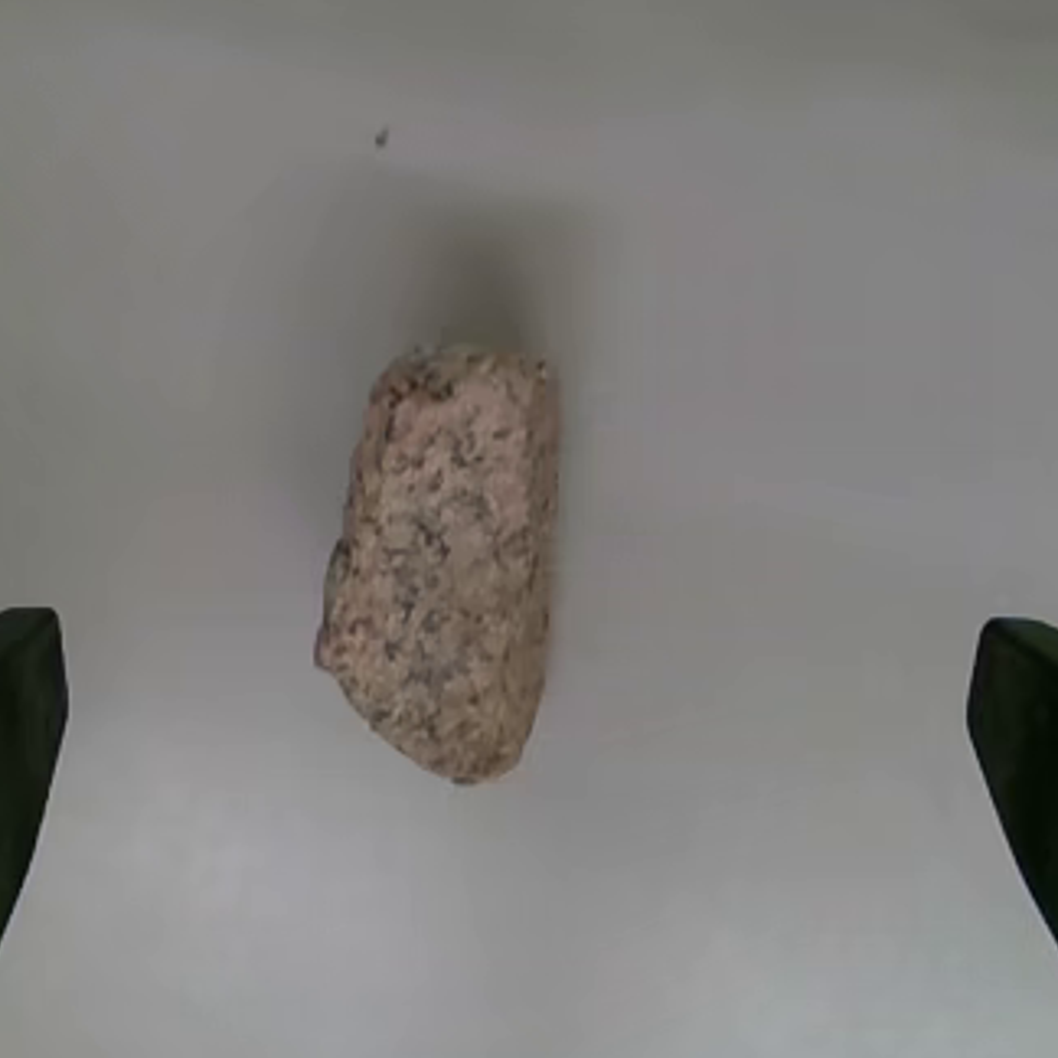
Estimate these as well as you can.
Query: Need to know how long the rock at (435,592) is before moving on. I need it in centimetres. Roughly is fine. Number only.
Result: 6
